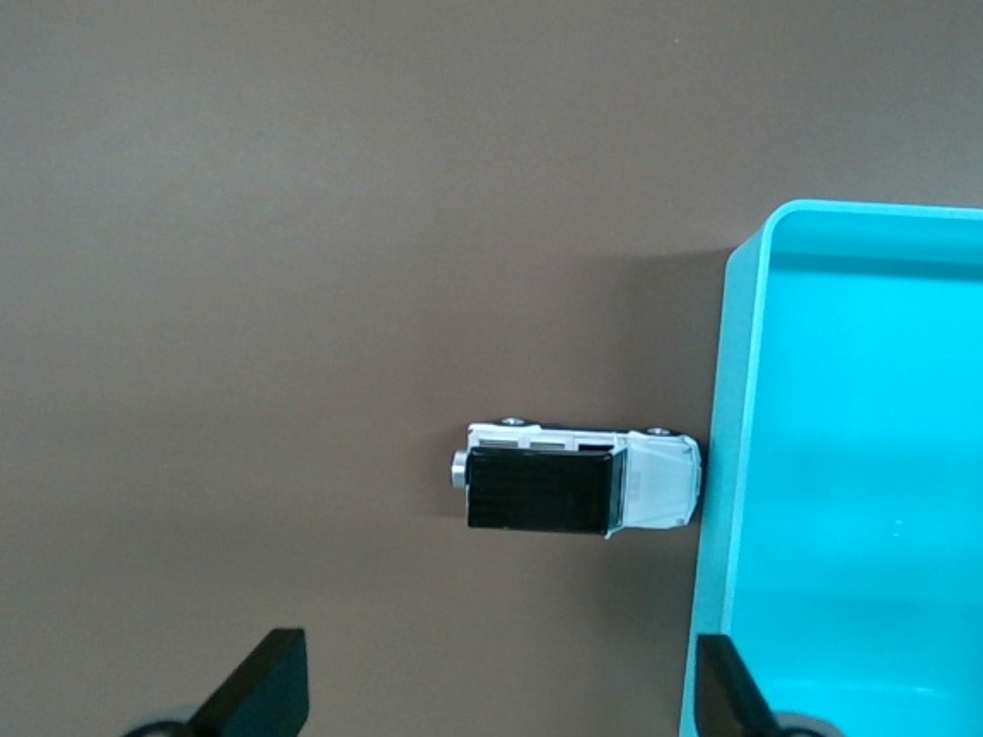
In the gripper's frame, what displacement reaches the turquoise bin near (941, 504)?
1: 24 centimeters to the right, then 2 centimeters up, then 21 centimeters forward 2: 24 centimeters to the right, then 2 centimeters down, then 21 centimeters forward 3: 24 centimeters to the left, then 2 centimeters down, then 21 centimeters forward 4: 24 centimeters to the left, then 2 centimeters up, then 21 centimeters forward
2
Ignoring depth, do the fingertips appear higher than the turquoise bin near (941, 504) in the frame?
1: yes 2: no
2
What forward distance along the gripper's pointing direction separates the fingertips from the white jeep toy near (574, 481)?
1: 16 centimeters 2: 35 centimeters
1
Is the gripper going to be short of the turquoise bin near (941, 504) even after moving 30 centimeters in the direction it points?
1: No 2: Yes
1
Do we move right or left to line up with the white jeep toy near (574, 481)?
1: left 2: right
2
